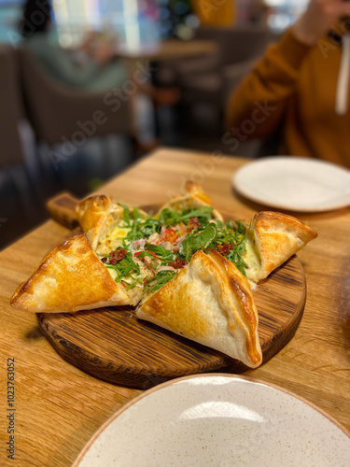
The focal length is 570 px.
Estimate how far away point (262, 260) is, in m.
1.086
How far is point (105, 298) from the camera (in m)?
1.034
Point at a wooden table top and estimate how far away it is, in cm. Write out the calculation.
Location: (168, 49)
Opposite edges: (116, 54), (217, 46)
Span in the image = sqrt((217 - 116)^2 + (54 - 46)^2) = 101 px
Real span ≈ 59.1 cm
Distance from the camera = focal length * real span / span in the image = 570 * 59.1 / 101 = 333.5 cm
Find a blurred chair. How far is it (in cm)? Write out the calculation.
Location: (68, 107)
Opposite edges: (23, 87), (133, 137)
Span in the image = sqrt((133 - 23)^2 + (137 - 87)^2) = 121 px
Real span ≈ 60.5 cm
Distance from the camera = focal length * real span / span in the image = 570 * 60.5 / 121 = 285.0 cm
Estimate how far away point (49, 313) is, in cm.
105.2
